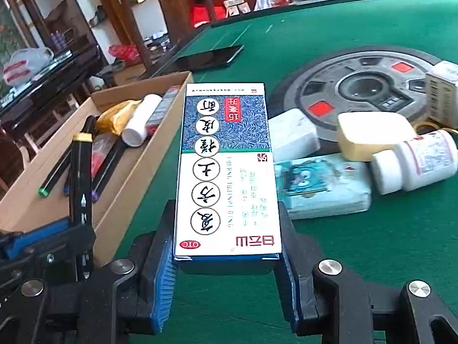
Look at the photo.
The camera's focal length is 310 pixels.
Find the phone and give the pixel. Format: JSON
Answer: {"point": [209, 57]}
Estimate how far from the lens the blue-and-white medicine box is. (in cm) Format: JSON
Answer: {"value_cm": 10.3}
